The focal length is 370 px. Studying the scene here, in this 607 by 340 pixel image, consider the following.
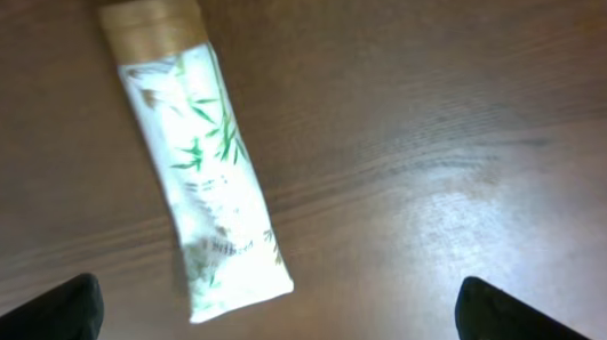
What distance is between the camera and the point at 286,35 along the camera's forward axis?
21.7 centimetres

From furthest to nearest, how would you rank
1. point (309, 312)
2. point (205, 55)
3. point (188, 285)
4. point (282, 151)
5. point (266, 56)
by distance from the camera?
point (309, 312), point (188, 285), point (282, 151), point (266, 56), point (205, 55)

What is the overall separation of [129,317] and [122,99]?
0.556ft

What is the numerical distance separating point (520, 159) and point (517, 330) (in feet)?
0.732

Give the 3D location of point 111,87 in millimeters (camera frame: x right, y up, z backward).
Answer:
(-116, 50, -215)

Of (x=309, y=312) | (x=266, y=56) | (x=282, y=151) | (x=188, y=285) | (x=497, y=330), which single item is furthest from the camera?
(x=309, y=312)

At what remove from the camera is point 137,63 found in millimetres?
184

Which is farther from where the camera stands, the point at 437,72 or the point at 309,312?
the point at 309,312

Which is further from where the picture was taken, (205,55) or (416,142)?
(416,142)

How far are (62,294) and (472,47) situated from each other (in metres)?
0.244

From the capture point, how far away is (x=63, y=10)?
0.196 metres

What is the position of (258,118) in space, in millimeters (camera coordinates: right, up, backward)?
(-28, 33, -233)

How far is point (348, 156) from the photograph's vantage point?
0.250 m

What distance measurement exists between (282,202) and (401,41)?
128 millimetres

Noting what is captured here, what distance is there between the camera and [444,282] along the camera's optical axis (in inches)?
11.79

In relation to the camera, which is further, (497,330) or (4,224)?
(4,224)

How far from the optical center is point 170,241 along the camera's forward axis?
25.8 centimetres

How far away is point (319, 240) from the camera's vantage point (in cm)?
27.1

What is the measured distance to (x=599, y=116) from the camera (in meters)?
0.262

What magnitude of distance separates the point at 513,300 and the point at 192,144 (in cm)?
17.0

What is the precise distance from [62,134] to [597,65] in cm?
34.4

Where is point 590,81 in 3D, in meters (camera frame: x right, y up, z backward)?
(0.186, 0.058, -0.251)

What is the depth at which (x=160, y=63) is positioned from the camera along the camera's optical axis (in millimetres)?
184
